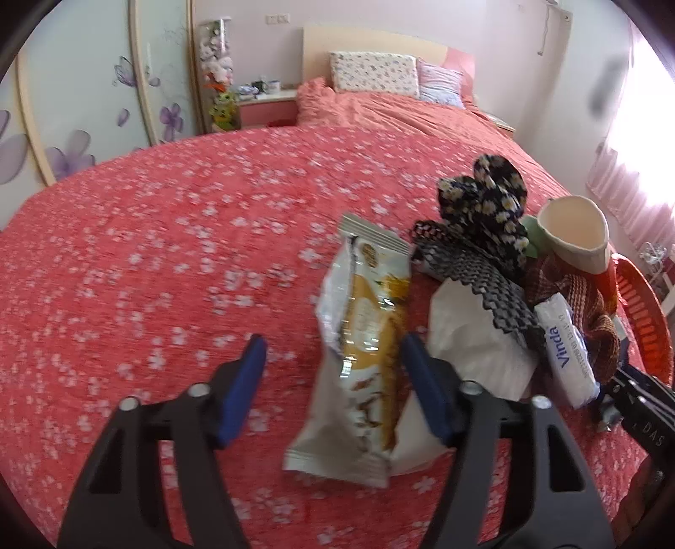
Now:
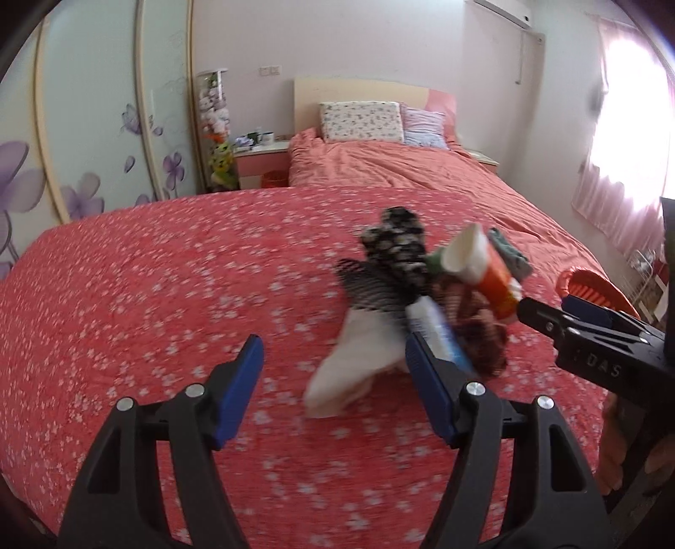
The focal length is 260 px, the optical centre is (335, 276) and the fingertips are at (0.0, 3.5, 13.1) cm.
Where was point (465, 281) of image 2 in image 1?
[586, 273]
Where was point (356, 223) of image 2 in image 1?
[404, 172]
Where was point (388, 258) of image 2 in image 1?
[487, 227]
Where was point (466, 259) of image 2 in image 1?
[599, 243]
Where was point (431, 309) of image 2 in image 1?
[567, 314]
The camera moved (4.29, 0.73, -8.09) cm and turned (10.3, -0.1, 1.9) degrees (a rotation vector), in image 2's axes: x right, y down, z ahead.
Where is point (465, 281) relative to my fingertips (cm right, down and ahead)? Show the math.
Match in image 1: (586, 273)
Lens distortion: too large to triangulate
Depth ≈ 17.2 cm
Right of the camera ≈ 9.4 cm
Down from the camera ≈ 0.4 cm
From the fingertips = (right, down, depth) − fingertips = (9.4, 0.4, 17.2) − (0.0, 3.5, 13.1) = (9.4, -3.1, 4.1) cm
Would the fingertips close on that exact spot? no
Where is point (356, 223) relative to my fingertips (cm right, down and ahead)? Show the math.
Match in image 1: (404, 172)
Lens distortion: too large to triangulate
Depth ≈ 35.6 cm
Right of the camera = (x − centre x) × depth / focal length = (356 − 335) × 35.6 / 260 = 2.9 cm
Down from the camera = (y − centre y) × depth / focal length = (223 − 276) × 35.6 / 260 = -7.3 cm
From the fingertips = (right, down, depth) − fingertips = (2.9, -7.3, 35.6) − (0.0, 3.5, 13.1) = (2.9, -10.8, 22.5) cm
Would the fingertips close on that exact spot? no
